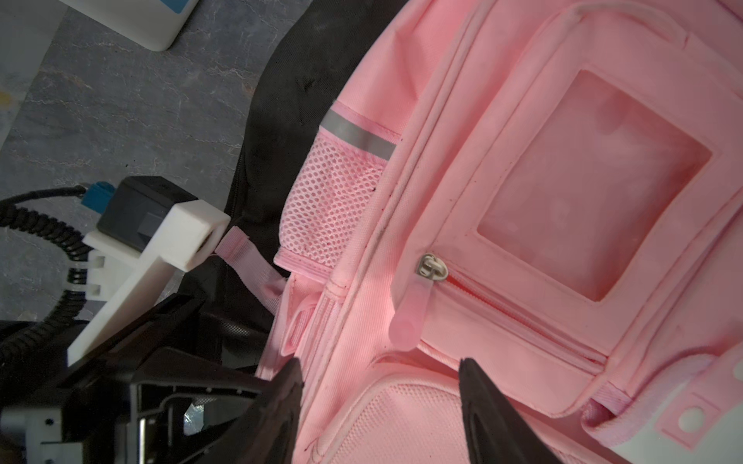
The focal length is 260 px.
Operator: Are the gripper and the pink backpack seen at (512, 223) aligned to within 3.1 centimetres?
Robot: no
